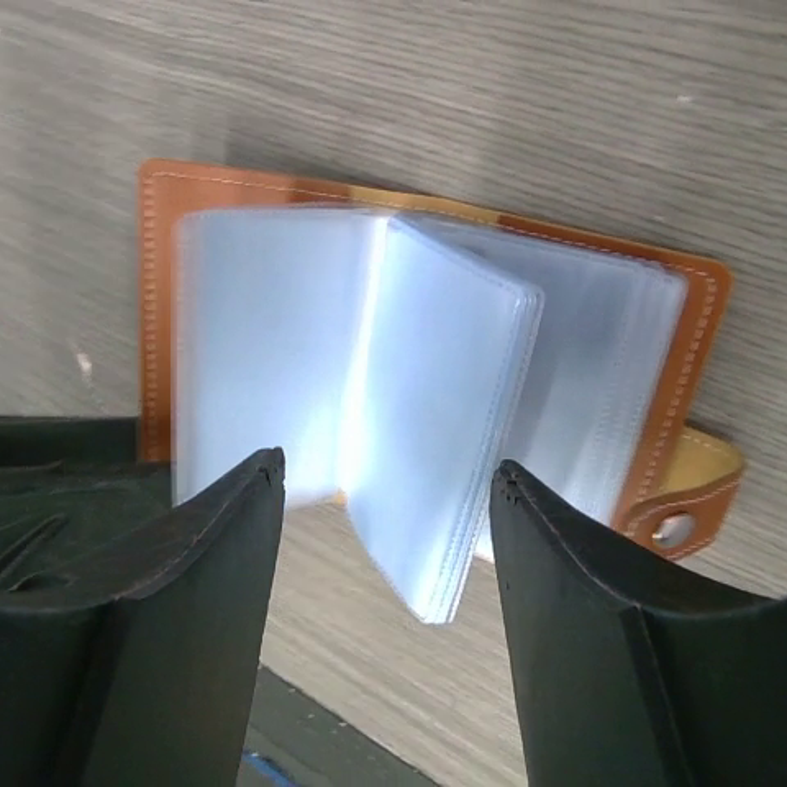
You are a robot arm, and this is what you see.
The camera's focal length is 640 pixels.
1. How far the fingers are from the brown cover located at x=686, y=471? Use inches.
Roughly 3.0 in.
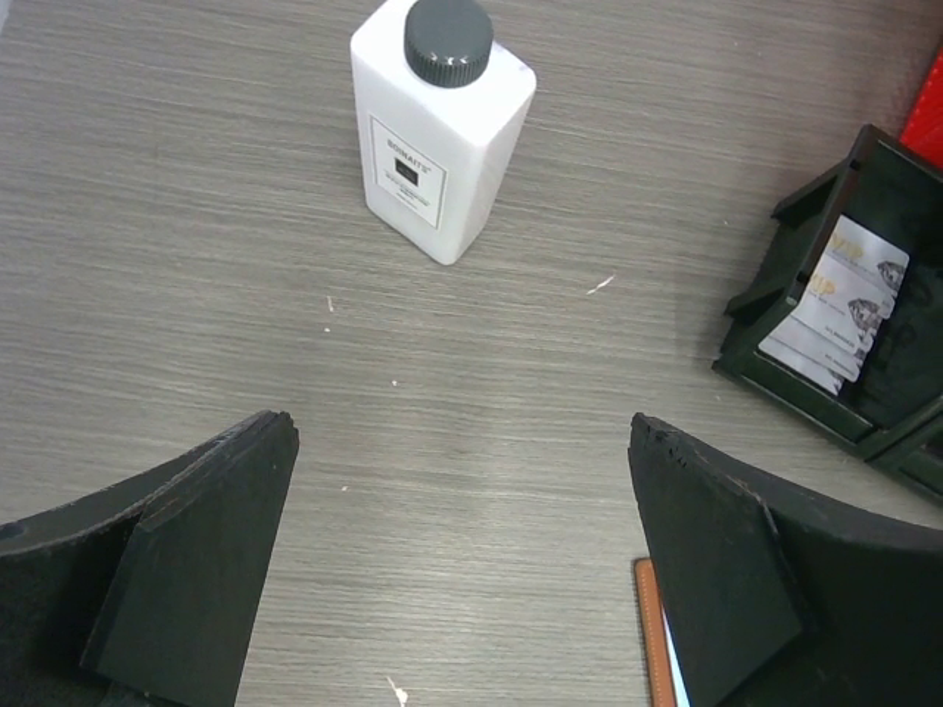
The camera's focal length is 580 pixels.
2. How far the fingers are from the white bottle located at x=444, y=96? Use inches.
Roughly 6.1 in.
